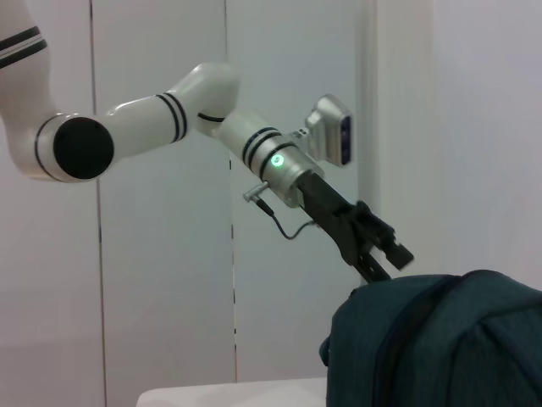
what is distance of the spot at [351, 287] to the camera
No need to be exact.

153 centimetres

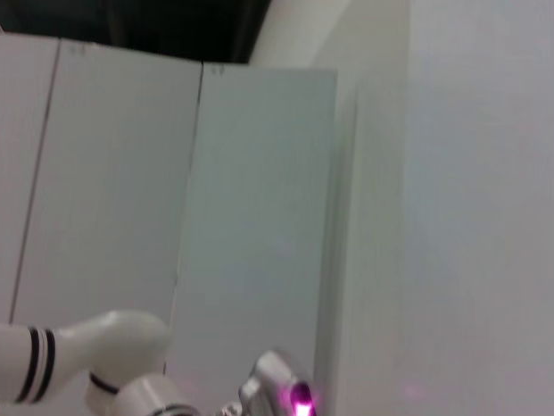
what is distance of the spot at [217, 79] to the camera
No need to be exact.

151 centimetres

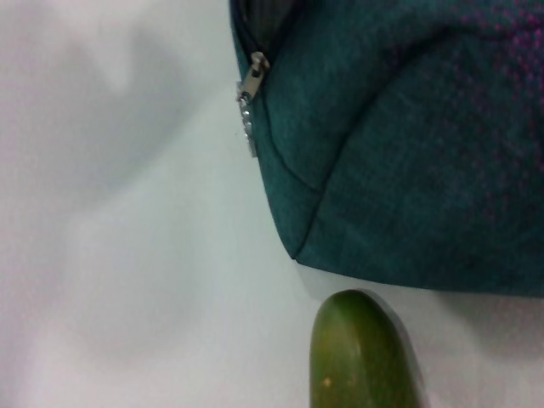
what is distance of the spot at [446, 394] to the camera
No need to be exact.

24 centimetres

